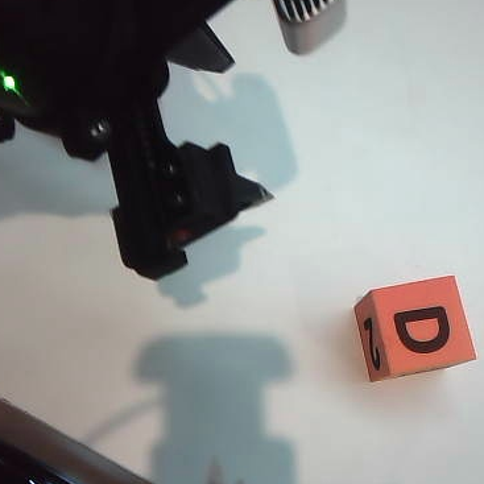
**Is the orange block's width bigger than 28 mm? (Y/N)**
Y.

**What's the depth to the orange block? (in millimeters)**
343

